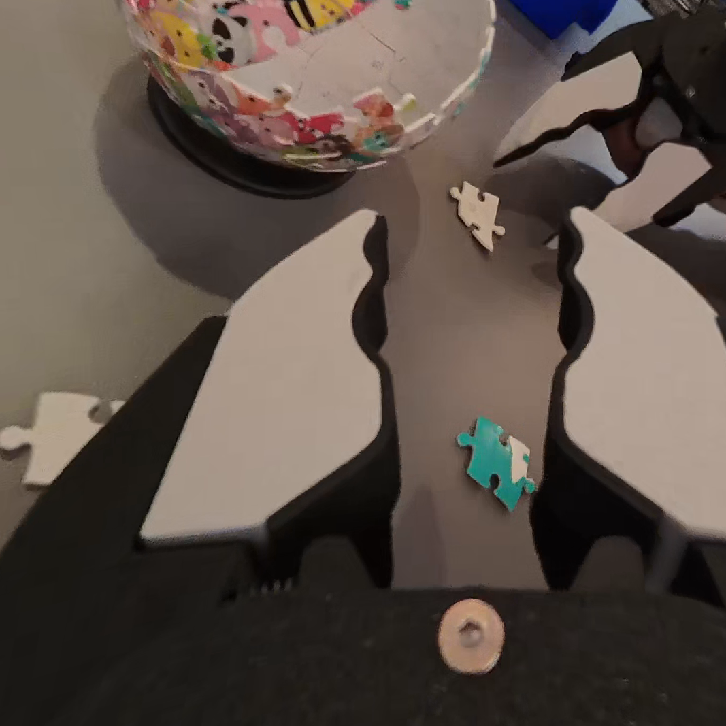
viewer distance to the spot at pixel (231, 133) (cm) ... 18
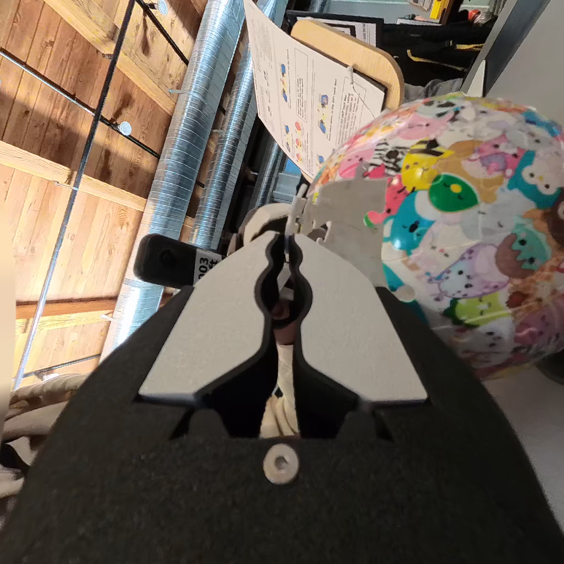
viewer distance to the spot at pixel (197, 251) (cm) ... 29
